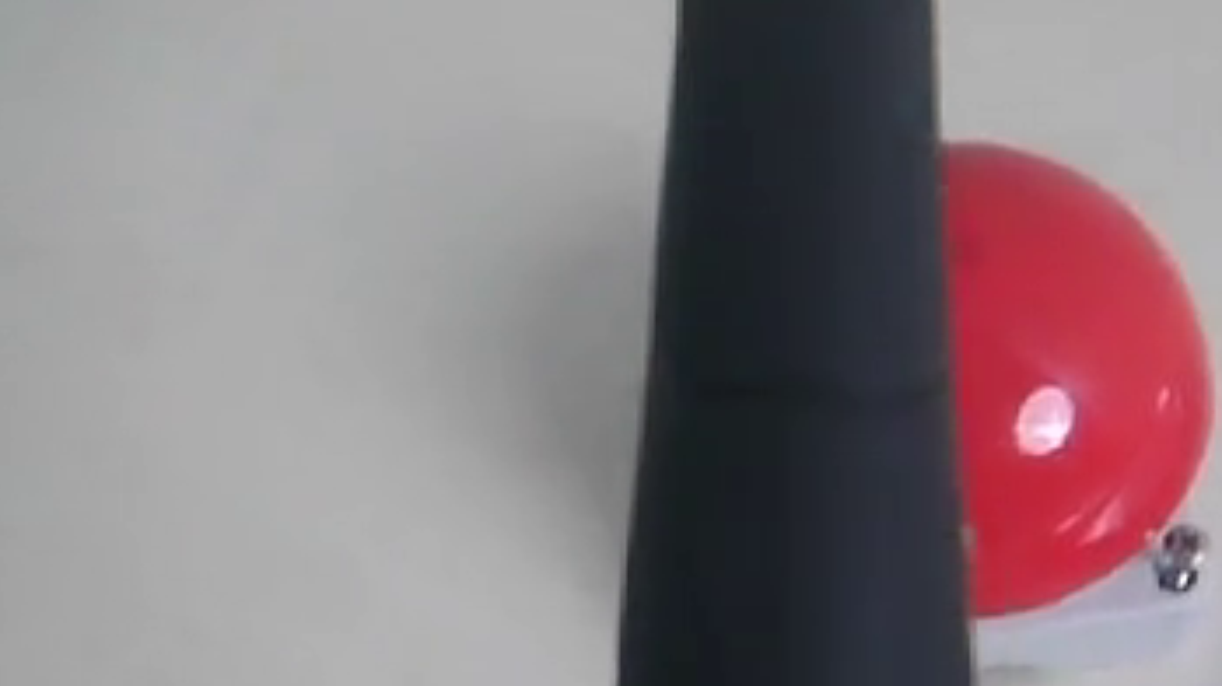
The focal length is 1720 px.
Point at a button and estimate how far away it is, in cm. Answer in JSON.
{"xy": [1083, 407], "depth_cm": 26.2}
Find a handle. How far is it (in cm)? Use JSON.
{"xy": [800, 495], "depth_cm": 9.4}
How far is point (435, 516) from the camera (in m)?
0.35
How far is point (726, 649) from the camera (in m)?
0.09
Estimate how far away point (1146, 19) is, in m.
0.39
